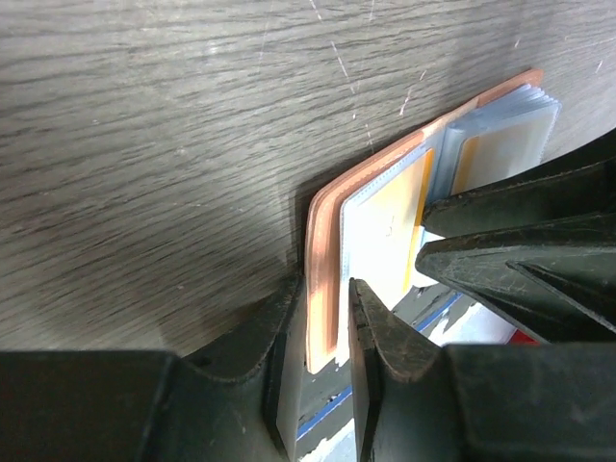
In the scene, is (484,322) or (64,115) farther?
(484,322)

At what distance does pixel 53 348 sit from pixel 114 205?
37 millimetres

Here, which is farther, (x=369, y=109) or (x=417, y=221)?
(x=417, y=221)

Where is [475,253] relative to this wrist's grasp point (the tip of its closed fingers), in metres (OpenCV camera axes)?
(0.056, -0.010, 0.002)

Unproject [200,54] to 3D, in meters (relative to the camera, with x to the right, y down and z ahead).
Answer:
(-0.021, -0.035, 0.085)

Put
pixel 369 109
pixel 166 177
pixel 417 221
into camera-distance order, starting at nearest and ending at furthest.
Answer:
pixel 166 177, pixel 369 109, pixel 417 221

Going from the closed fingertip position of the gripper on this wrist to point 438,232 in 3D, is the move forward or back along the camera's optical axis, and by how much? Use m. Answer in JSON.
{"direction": "forward", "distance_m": 0.038}

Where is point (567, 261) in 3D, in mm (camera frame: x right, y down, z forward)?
(94, 11, 145)

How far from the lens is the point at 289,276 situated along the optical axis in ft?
0.48

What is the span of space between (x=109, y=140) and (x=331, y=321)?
0.12 metres

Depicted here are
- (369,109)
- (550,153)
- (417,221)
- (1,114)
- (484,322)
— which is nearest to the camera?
(1,114)

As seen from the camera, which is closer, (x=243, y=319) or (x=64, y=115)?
(x=64, y=115)

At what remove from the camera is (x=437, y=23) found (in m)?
0.13

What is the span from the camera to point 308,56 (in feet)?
0.34

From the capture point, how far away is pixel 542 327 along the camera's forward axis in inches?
6.44

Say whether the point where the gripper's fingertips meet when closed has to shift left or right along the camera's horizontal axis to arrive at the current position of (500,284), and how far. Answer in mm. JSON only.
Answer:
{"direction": "right", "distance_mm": 70}

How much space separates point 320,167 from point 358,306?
45mm

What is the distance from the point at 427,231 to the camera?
0.623 ft

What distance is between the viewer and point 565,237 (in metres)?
0.14

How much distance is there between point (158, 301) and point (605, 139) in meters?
0.17

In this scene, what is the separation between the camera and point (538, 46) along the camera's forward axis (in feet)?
0.64

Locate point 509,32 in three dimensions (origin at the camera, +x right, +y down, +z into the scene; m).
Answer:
(0.083, -0.082, 0.167)

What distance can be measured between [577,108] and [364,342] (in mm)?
306

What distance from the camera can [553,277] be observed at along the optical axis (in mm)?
151

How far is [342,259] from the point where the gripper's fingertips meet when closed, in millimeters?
11

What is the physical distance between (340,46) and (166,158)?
5.4cm

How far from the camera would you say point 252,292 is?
0.451 feet
